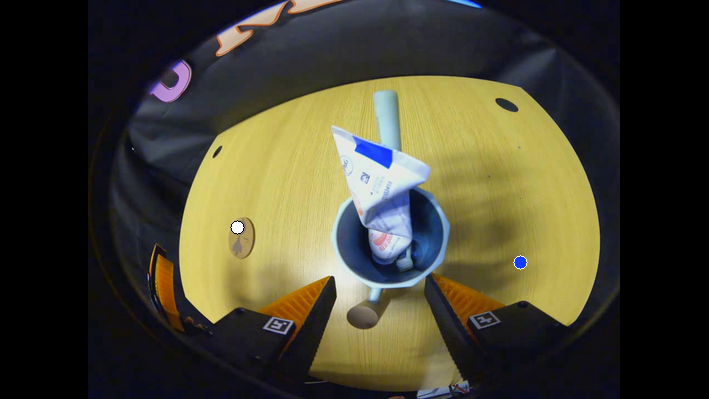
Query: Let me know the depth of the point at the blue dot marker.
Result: 13.4 centimeters
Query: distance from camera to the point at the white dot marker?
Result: 29.1 centimeters
